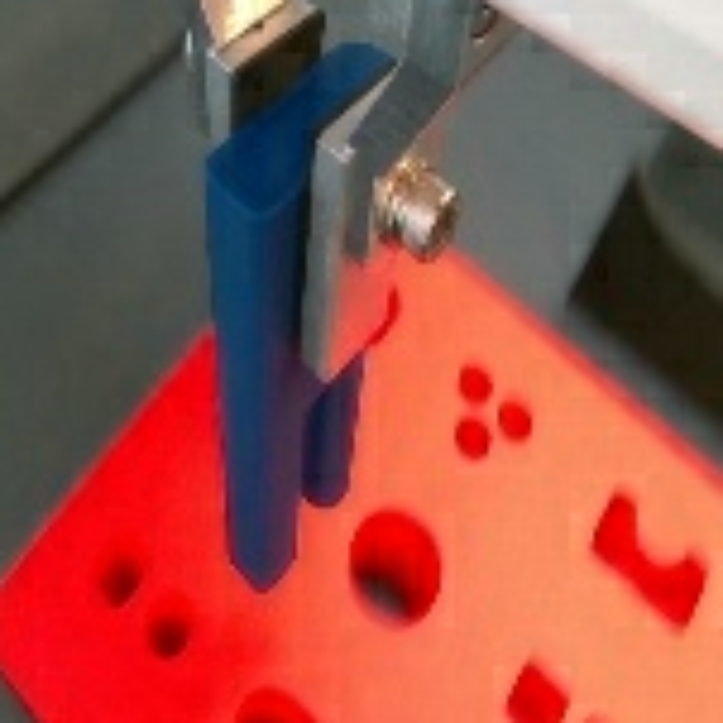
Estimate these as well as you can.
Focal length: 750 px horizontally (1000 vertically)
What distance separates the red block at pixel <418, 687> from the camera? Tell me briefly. Roughly 26.9 centimetres.
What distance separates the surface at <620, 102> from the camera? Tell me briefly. Roughly 50.0 centimetres.
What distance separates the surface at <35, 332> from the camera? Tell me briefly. Roughly 36.0 centimetres.
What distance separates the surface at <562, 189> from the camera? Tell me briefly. Roughly 46.0 centimetres.
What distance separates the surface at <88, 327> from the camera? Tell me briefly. Roughly 36.6 centimetres.
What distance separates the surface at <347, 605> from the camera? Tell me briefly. Roughly 27.7 centimetres.
